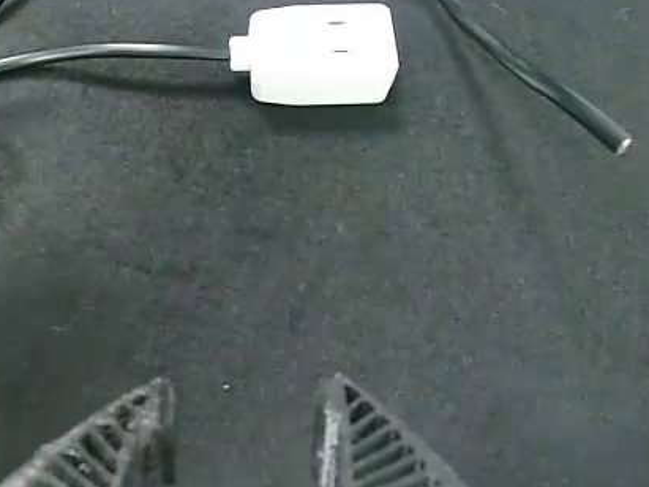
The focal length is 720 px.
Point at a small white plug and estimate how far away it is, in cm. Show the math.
Location: (305, 54)
Endpoints: (231, 57), (397, 53)
Apparent span = √((397 - 231)² + (57 - 53)²) = 166 px
Real span ≈ 5.5 cm
Distance from the camera = focal length × real span / apparent span = 720 × 5.5 / 166 = 23.9 cm
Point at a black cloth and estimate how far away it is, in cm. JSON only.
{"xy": [529, 288], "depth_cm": 23.3}
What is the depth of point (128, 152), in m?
0.245
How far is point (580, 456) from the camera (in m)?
0.215
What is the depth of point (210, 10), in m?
0.266
